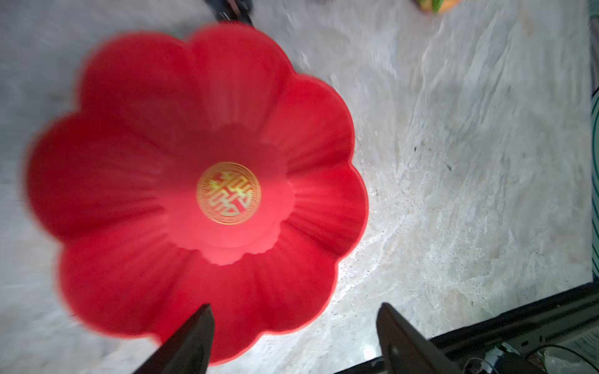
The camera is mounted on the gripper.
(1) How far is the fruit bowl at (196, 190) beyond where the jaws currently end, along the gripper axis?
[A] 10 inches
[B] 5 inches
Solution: [B] 5 inches
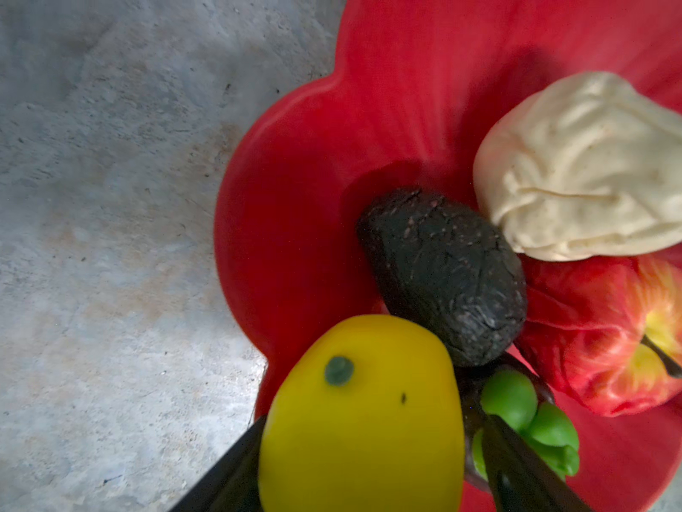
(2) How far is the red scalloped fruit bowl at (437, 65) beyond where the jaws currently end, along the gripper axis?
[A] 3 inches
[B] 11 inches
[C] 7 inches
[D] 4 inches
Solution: [A] 3 inches
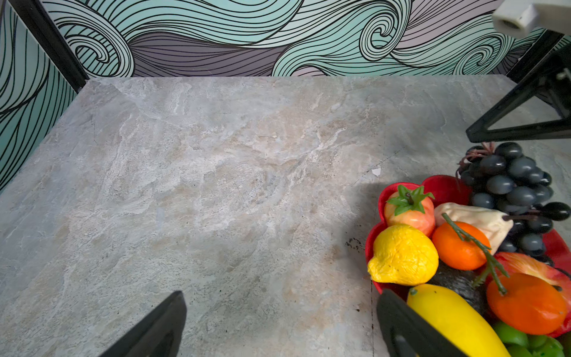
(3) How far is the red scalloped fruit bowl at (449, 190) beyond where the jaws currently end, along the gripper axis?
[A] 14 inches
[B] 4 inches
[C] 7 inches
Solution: [C] 7 inches
